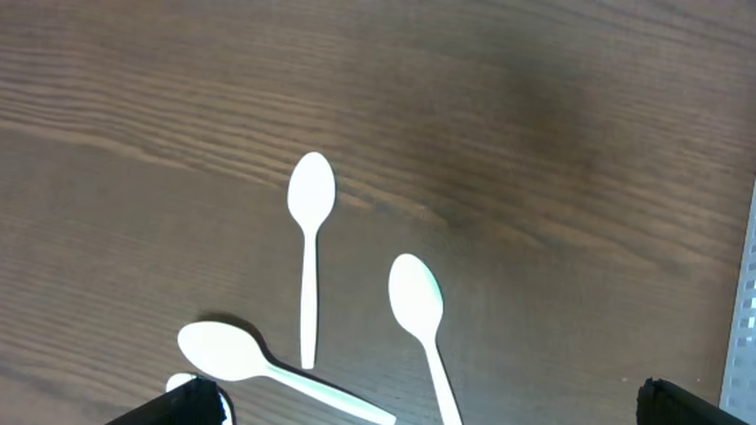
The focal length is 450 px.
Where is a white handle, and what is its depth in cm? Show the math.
Location: (326, 394)
Edge pixels: (268, 371), (393, 421)
Size in pixels = √((393 - 268)² + (421 - 371)²) = 135 px
True size ≈ 10.0 cm
Distance = focal length × true size / size in pixels = 450 × 10.0 / 135 = 33.3 cm
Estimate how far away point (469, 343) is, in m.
0.324
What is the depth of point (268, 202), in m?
0.353
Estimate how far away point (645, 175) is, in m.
0.342
